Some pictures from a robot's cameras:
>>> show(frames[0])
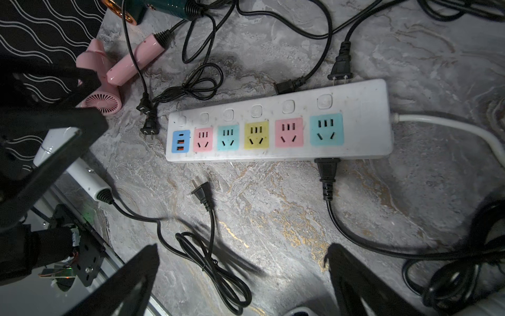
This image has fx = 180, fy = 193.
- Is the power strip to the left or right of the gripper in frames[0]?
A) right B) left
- A) right
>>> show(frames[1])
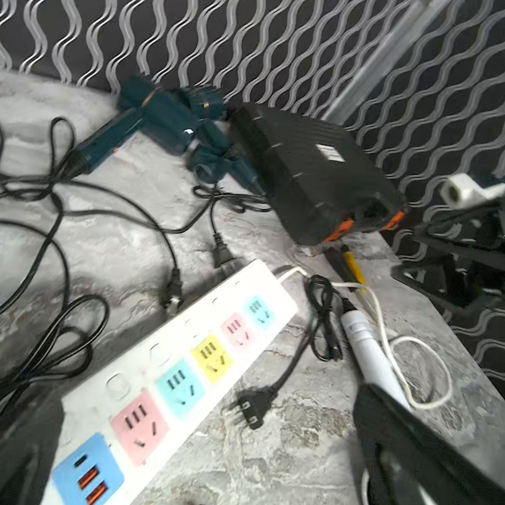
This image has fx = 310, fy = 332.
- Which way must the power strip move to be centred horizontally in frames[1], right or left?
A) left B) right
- B) right
